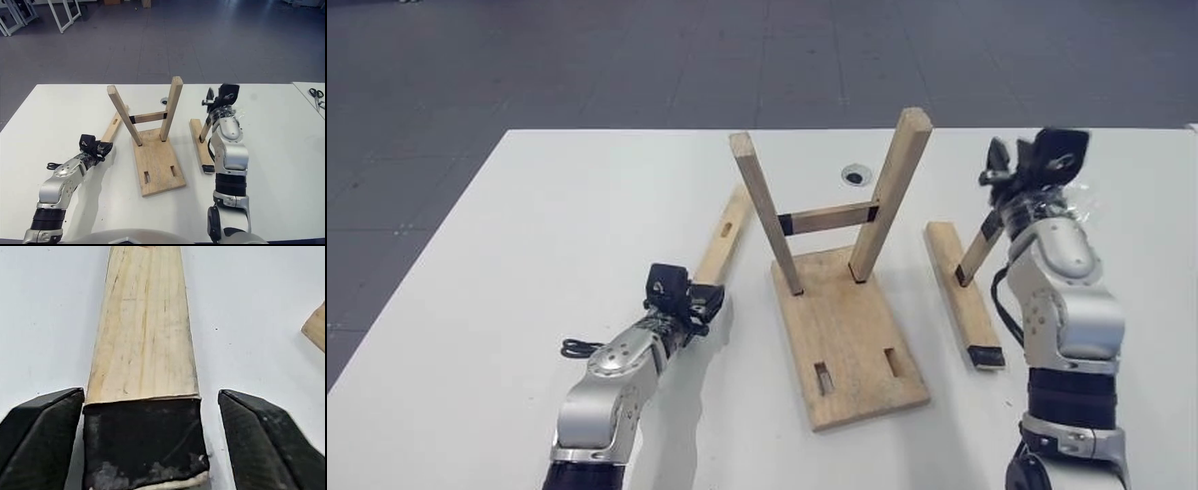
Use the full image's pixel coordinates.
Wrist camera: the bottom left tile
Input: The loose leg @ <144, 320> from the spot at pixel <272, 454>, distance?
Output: About 2.9in
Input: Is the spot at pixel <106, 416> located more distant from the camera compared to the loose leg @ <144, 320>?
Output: No
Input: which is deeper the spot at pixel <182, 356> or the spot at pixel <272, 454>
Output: The spot at pixel <182, 356>
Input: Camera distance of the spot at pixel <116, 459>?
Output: About 3.2in
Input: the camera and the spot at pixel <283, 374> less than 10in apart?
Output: Yes
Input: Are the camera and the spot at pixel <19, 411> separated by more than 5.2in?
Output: No
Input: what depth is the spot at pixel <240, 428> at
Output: About 3.0in
